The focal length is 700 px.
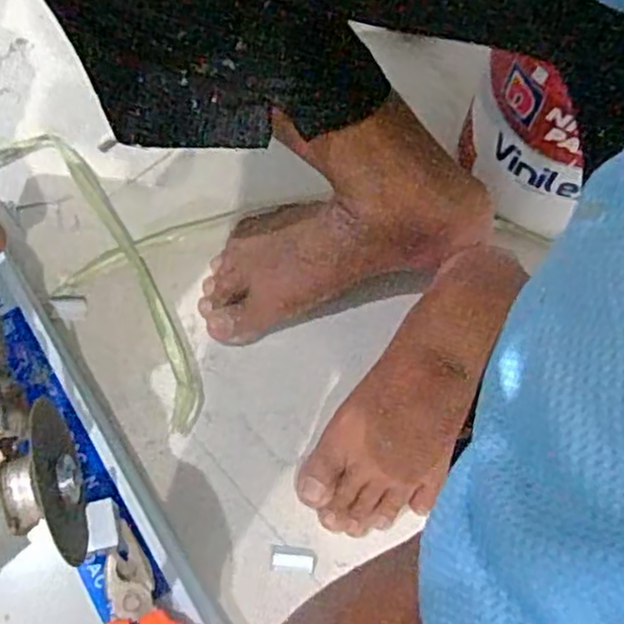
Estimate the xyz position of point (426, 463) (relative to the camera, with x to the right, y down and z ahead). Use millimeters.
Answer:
(87, 116, 532)

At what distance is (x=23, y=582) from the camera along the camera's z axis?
522 millimetres

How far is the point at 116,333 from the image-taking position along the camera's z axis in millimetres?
609

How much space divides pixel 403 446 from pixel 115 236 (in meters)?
0.313

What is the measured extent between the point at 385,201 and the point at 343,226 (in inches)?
1.49

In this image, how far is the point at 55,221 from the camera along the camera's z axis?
64.6 cm

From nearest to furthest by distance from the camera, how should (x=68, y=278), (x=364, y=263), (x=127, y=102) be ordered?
(x=127, y=102), (x=364, y=263), (x=68, y=278)

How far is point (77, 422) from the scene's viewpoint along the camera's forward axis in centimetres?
51.0

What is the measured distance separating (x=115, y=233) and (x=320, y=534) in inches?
12.50

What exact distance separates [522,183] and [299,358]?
0.233 metres

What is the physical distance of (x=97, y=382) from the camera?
592 millimetres

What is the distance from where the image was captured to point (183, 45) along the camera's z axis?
0.468 m

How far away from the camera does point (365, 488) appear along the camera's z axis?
54.0cm

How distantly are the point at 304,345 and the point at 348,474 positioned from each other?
12.3cm

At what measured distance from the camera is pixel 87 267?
62.6cm

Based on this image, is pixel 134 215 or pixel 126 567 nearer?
pixel 126 567

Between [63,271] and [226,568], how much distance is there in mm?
305

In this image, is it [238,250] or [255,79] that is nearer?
[255,79]

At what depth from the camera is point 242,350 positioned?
1.983 ft

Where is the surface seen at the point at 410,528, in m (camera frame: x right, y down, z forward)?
(0.078, 0.171, 0.544)

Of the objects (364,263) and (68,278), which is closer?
(364,263)

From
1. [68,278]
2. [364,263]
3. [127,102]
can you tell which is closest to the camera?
[127,102]

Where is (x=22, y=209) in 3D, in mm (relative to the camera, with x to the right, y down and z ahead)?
(-265, -93, 641)
